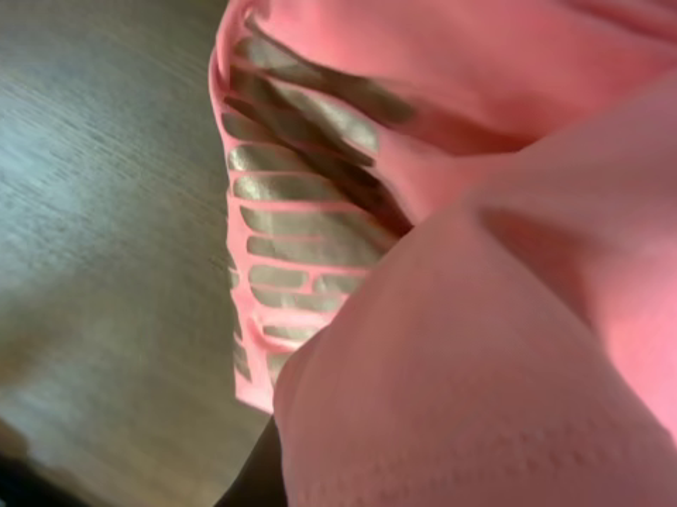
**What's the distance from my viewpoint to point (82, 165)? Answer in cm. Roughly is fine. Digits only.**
21

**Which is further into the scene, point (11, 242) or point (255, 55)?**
point (11, 242)

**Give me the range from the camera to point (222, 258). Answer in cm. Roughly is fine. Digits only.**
21

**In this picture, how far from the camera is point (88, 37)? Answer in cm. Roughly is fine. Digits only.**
18

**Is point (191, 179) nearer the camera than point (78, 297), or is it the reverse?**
point (191, 179)

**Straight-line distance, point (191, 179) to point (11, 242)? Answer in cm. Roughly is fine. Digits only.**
12

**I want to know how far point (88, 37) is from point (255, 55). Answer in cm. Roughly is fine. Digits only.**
8

